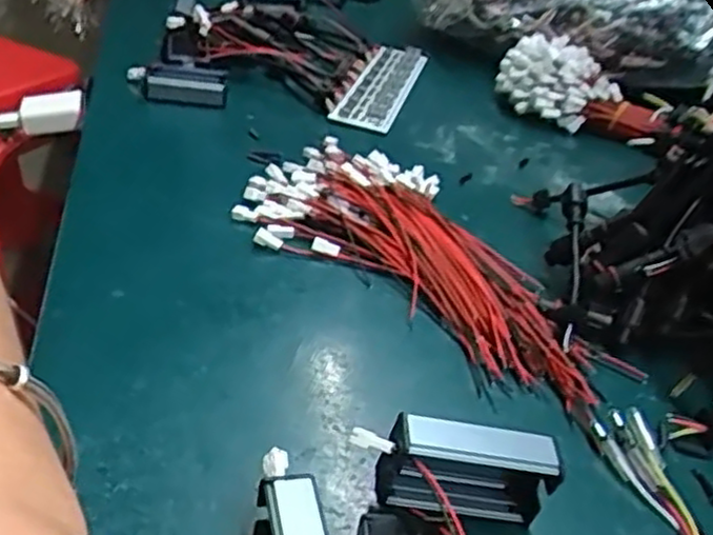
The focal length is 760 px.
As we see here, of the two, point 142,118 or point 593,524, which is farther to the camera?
point 142,118

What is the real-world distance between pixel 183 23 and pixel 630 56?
0.33m

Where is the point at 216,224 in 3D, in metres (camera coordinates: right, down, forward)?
(-0.070, -0.021, 0.377)

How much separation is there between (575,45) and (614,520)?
1.263 ft

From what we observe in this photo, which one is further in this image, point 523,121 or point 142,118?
point 523,121

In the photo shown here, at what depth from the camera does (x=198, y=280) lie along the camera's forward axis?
336mm

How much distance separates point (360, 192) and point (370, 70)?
20.9cm

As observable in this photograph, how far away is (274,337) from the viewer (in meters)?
0.31

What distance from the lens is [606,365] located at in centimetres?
31.3

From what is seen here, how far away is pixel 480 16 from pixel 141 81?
0.27 m

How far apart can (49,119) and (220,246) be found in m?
0.32

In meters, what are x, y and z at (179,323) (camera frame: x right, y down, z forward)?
(-0.073, 0.023, 0.312)

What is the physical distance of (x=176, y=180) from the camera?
41.4cm

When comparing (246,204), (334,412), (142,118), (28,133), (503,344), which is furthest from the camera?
(28,133)

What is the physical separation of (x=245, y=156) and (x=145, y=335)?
0.17m

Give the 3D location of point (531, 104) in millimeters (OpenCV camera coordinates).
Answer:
(121, -113, 525)

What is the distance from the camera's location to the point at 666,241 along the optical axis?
321mm

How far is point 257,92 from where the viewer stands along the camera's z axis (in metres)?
0.54

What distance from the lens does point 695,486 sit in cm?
26.7

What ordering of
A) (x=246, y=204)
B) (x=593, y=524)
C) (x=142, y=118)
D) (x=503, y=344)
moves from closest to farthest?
(x=593, y=524) < (x=503, y=344) < (x=246, y=204) < (x=142, y=118)

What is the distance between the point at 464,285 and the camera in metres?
0.34

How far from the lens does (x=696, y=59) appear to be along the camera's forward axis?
1.706 feet

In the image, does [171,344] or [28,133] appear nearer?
[171,344]
